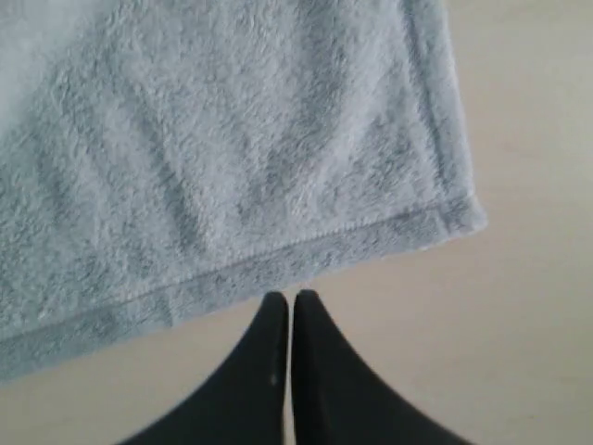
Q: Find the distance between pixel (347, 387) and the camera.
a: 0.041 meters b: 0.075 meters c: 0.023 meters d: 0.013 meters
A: b: 0.075 meters
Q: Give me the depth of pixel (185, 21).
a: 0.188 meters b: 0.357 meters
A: a: 0.188 meters
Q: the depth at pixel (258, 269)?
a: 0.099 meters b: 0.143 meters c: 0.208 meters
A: c: 0.208 meters
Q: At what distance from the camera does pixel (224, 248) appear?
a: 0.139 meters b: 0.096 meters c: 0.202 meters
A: c: 0.202 meters
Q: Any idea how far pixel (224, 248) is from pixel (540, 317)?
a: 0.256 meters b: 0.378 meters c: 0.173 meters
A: c: 0.173 meters
